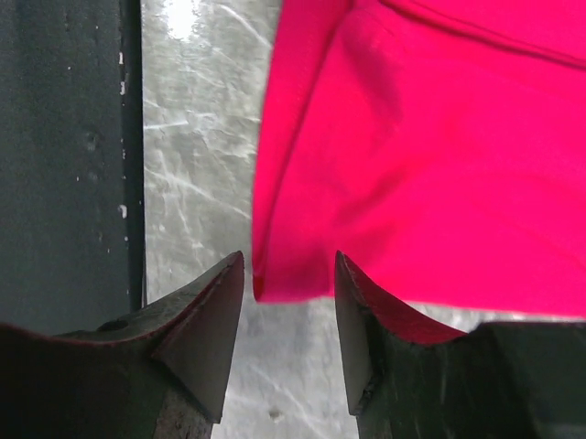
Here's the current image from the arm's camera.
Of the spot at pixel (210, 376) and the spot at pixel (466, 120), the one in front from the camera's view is the spot at pixel (210, 376).
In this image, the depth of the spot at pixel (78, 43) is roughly 136 mm.
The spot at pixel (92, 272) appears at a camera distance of 168 mm.
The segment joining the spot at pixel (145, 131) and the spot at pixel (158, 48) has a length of 33 mm.
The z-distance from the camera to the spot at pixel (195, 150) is 156 mm.
